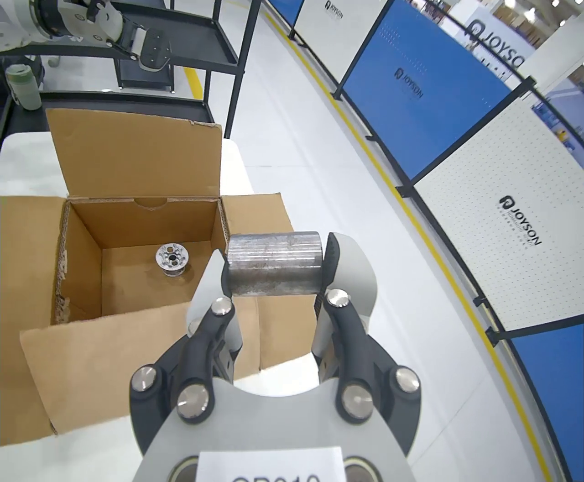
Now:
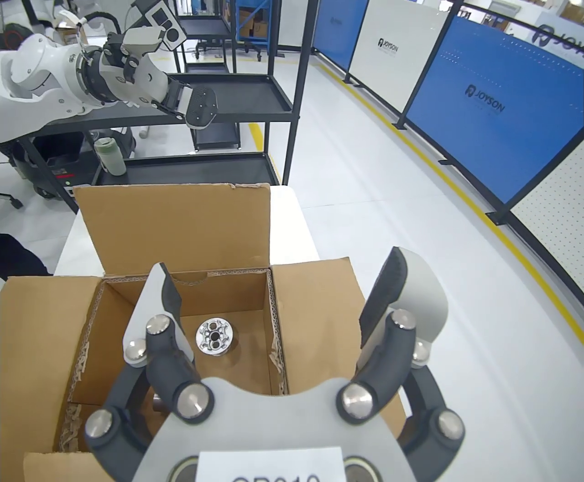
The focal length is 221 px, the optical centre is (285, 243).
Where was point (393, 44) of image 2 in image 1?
[338, 10]
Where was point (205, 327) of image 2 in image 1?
[164, 250]
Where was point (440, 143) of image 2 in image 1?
[368, 119]
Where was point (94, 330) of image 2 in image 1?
[67, 241]
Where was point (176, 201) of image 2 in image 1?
[143, 133]
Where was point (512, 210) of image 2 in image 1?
[415, 185]
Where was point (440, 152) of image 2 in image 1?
[367, 128]
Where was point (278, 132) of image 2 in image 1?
[219, 83]
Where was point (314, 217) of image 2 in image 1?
[252, 175]
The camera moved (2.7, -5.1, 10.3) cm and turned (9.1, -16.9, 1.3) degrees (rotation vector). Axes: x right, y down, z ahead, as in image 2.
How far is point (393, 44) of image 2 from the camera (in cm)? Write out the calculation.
In image 1: (338, 10)
Lens distortion: too large to triangulate
Depth: about 225.0 cm
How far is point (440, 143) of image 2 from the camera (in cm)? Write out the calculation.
In image 1: (368, 119)
Lens distortion: too large to triangulate
Depth: about 205.4 cm
